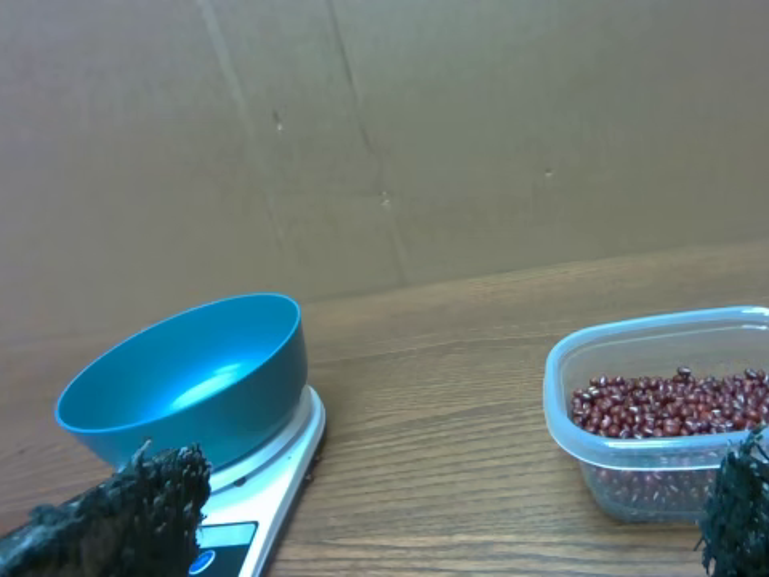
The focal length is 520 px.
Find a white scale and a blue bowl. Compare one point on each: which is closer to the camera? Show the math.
White scale: at (255, 488), depth ≈ 34.8 cm
Blue bowl: at (199, 382), depth ≈ 44.2 cm
Compare the depths: 34.8 < 44.2
Closer to the camera: white scale
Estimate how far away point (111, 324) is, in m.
0.74
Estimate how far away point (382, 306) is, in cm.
61.6
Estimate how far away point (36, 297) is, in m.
0.73
